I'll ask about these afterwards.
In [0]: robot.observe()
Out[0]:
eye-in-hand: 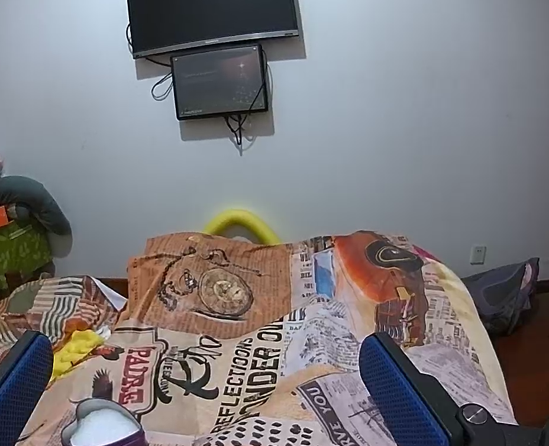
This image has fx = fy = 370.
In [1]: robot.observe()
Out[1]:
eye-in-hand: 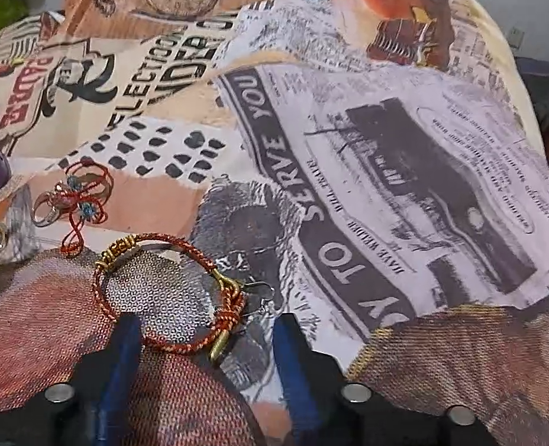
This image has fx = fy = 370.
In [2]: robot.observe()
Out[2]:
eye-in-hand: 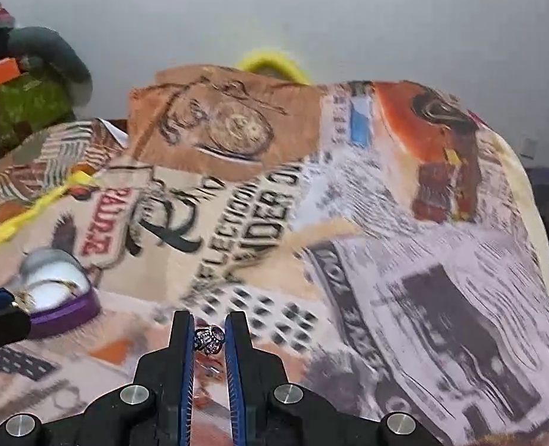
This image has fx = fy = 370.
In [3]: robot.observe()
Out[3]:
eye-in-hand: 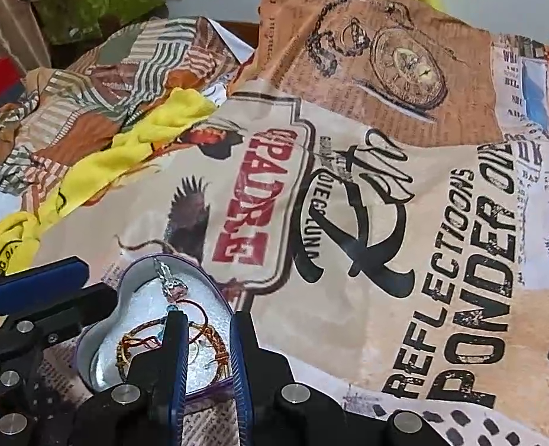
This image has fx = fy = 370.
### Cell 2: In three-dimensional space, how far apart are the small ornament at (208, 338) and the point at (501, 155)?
Roughly 0.68 metres.

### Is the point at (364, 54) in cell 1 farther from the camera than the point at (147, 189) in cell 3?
Yes.

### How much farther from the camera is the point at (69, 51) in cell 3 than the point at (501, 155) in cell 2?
0.77 metres.

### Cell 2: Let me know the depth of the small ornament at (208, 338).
Roughly 0.12 metres.

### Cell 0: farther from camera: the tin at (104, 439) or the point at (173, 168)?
The point at (173, 168).

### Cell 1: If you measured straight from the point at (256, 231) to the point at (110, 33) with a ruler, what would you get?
Roughly 0.51 metres.

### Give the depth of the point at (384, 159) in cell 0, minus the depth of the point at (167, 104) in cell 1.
1.35 metres.

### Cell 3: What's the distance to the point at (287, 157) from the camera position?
Roughly 0.31 metres.

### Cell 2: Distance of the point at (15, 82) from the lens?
Roughly 1.24 metres.

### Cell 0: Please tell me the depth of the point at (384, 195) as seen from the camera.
Roughly 1.63 metres.

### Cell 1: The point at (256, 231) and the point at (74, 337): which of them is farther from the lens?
The point at (256, 231).

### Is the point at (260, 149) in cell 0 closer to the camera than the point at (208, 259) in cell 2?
No.

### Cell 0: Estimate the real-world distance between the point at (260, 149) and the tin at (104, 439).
Roughly 1.39 metres.

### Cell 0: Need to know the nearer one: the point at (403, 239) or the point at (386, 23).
The point at (403, 239).

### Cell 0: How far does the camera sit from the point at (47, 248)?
Roughly 1.73 metres.

